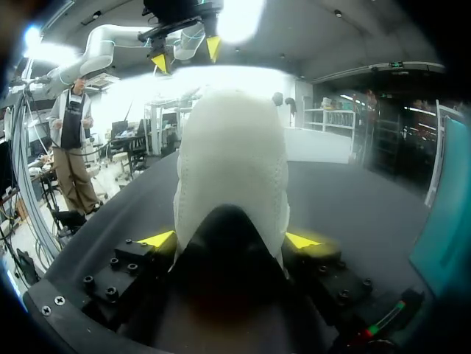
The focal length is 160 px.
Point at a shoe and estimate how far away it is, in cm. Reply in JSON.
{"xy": [232, 163], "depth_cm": 7.3}
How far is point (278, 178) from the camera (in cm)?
7.7
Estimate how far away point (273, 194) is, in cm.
7.7
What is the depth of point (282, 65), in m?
3.880
